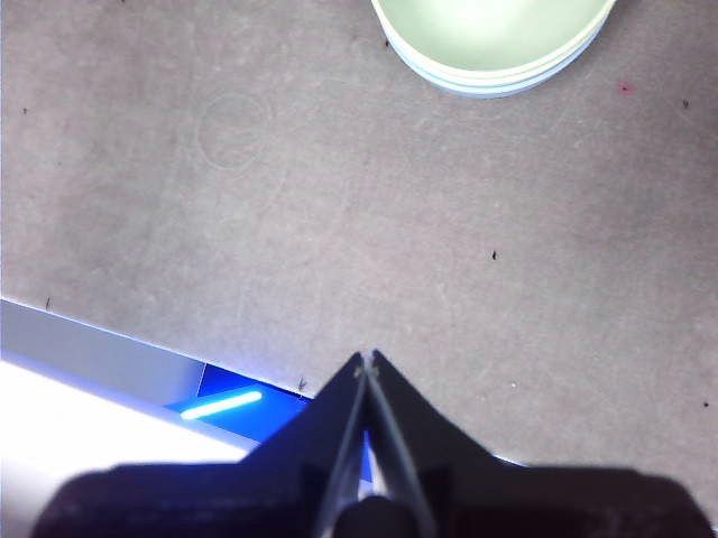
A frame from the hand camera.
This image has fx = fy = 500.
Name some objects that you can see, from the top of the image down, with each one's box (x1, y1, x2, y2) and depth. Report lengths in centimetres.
- light green bowl: [372, 0, 615, 77], 34.0 cm
- light blue bowl: [389, 20, 605, 99], 29.5 cm

